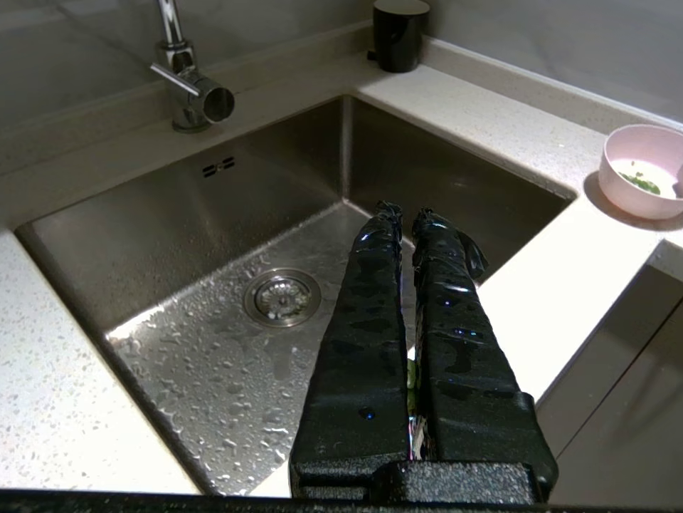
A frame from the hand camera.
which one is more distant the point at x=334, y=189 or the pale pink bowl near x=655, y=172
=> point at x=334, y=189
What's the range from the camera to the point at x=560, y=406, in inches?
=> 29.4
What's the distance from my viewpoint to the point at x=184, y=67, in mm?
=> 573
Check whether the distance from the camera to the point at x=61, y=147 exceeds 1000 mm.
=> No.
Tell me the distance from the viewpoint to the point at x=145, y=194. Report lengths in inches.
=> 22.8
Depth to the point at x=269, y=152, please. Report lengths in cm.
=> 69.0
